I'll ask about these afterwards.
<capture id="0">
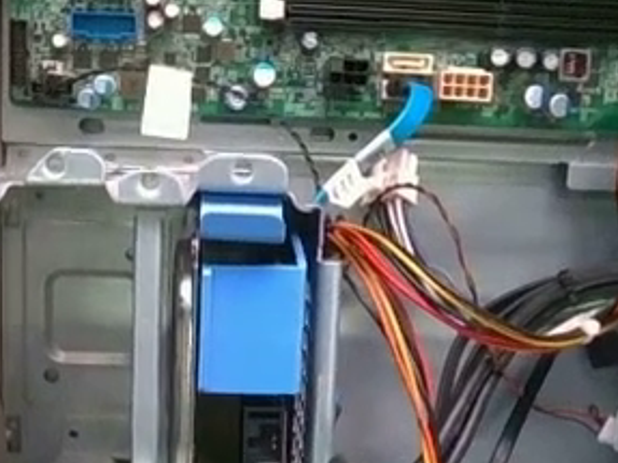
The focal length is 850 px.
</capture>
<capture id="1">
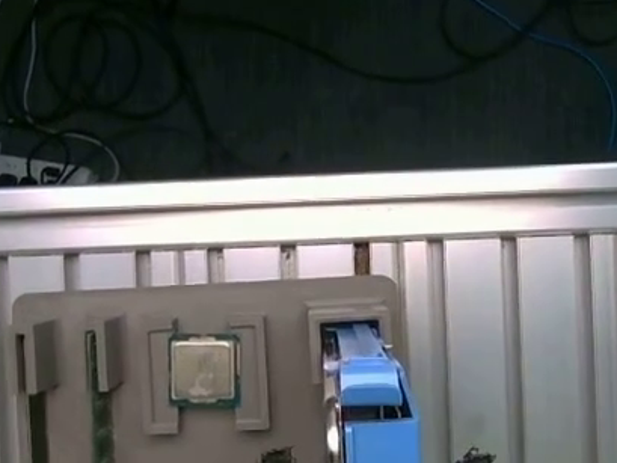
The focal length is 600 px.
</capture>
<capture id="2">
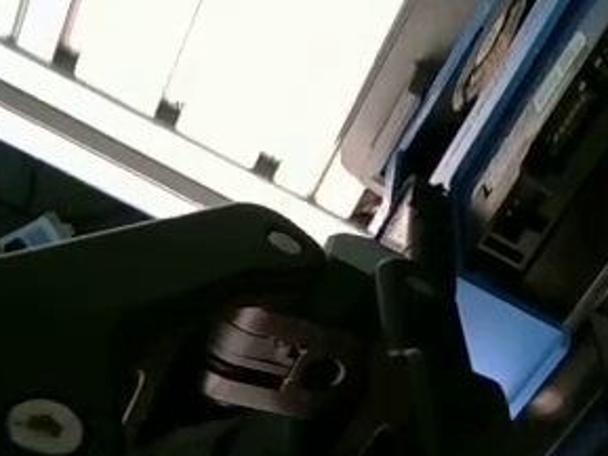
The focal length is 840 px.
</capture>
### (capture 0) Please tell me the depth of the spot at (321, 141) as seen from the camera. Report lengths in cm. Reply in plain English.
The distance between the camera and the spot at (321, 141) comes out to 32.1 cm.

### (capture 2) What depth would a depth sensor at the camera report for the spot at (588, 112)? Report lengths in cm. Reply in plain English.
The spot at (588, 112) lies at roughly 12.8 cm from the camera.

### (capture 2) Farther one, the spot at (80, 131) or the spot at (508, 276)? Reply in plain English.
Of the two, the spot at (80, 131) and the spot at (508, 276), the farther is the spot at (80, 131).

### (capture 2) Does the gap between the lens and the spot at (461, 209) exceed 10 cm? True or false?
true

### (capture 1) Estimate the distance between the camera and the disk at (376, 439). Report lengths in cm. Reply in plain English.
Seen from the camera, the disk at (376, 439) lies at a depth of 16.2 cm.

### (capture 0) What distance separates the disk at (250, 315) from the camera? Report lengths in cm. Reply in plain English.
The distance from the camera to the disk at (250, 315) is 17.3 cm.

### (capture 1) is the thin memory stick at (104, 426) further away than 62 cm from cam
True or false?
false

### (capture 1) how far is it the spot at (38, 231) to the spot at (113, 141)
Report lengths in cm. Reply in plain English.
The segment joining the spot at (38, 231) and the spot at (113, 141) has a length of 88.1 cm.

